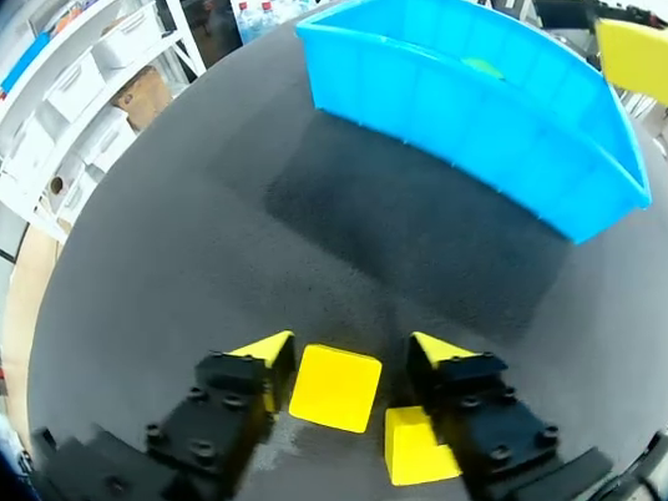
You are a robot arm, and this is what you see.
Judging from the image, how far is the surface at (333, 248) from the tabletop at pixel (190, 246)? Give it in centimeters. It comes to 9.0 cm.
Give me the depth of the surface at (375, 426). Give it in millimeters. The depth is 107 mm.
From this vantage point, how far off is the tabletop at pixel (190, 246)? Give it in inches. 5.8 in or so.
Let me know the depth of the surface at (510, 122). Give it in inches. That's 3.8 in.
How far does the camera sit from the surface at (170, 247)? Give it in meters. Close to 0.148 m.
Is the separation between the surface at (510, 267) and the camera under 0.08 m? no
